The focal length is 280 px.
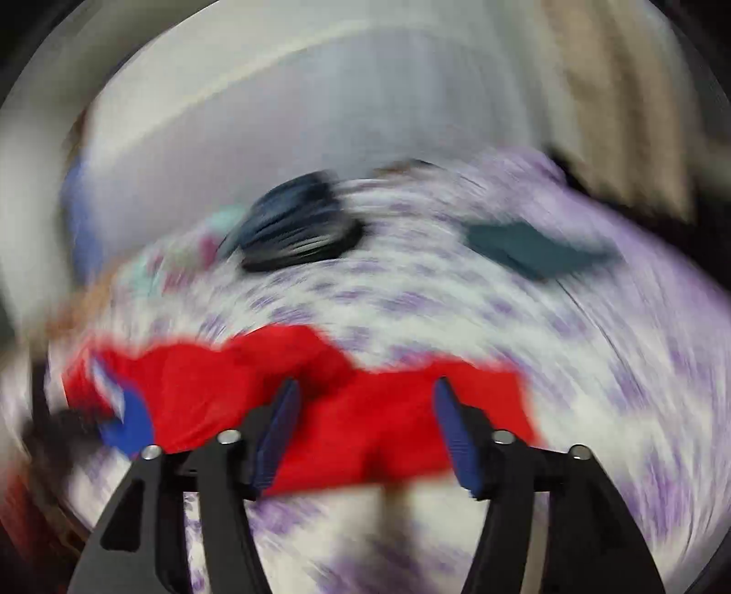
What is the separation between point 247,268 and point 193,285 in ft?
0.644

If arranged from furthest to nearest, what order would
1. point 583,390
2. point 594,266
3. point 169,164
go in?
point 169,164 > point 594,266 > point 583,390

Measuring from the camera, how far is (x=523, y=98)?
0.616m

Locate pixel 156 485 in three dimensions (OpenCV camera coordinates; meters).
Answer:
(-0.055, 0.046, 0.047)

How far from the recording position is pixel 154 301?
611 mm

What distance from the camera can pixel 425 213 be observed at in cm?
63.1

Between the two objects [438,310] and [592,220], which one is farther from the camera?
[592,220]

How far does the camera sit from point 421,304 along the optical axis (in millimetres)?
313

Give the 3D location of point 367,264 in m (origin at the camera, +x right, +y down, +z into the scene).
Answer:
(-0.001, -0.076, 0.465)

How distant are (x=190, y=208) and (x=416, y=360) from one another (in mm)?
1071

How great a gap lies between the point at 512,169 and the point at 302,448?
766 mm

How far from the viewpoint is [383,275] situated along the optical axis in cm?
41.1

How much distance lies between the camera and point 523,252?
1.065 feet

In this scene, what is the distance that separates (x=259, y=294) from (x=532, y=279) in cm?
42.6

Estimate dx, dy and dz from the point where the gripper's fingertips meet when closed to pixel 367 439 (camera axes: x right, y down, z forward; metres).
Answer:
(-0.001, 0.039, 0.023)

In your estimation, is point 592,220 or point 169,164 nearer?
point 592,220

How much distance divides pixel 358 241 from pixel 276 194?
22.6cm

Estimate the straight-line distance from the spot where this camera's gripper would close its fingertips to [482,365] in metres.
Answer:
0.120

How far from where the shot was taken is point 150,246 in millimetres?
948

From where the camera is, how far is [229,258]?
792 mm

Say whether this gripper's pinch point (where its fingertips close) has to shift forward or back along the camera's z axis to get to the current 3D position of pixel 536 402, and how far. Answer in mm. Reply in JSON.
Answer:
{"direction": "forward", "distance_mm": 32}

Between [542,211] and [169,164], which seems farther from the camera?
[169,164]

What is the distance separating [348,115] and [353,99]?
0.057 m

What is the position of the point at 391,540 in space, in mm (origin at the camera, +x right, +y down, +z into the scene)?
(12, 118, 108)

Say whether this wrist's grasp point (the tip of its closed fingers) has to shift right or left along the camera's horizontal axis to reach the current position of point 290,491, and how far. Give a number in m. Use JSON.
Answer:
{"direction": "left", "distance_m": 0.049}

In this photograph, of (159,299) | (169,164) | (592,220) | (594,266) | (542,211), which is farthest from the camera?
(169,164)

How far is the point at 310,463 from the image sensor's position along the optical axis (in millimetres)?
151
